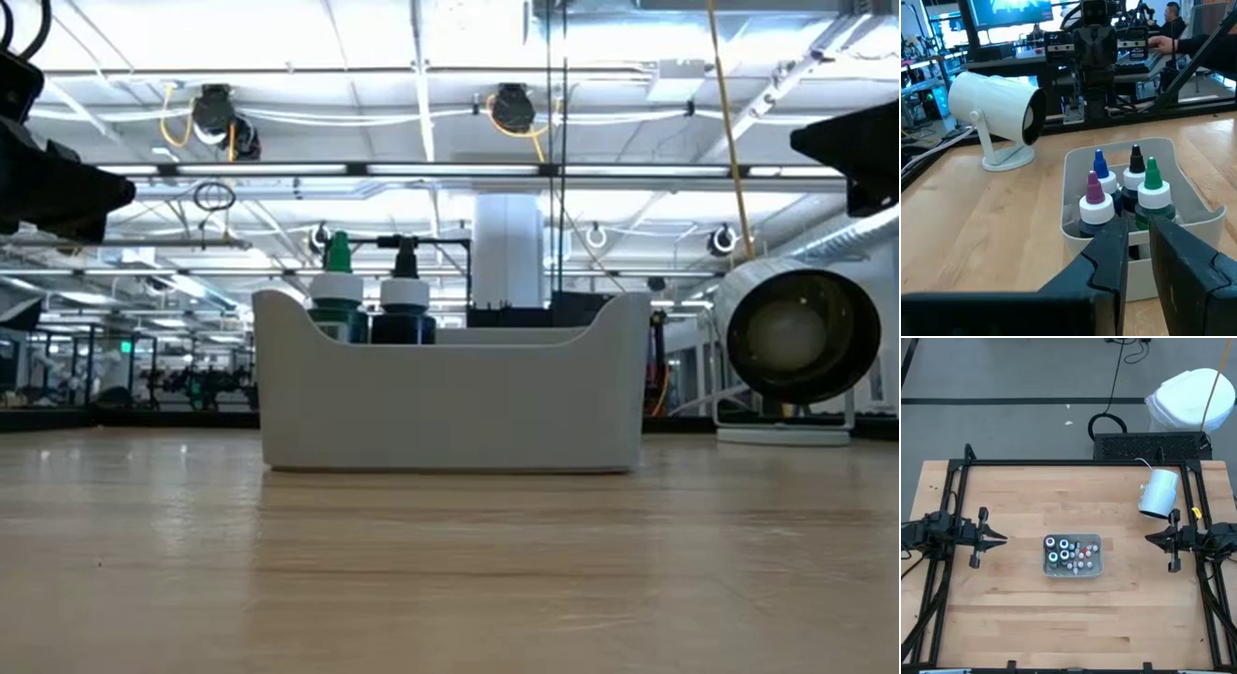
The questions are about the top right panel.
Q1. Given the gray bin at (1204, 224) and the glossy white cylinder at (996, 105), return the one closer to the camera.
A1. gray bin

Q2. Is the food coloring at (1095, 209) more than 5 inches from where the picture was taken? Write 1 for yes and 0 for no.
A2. 1

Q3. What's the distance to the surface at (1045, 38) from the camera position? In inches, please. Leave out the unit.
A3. 21.5

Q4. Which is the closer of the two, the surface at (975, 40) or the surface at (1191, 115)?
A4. surface at (1191, 115)

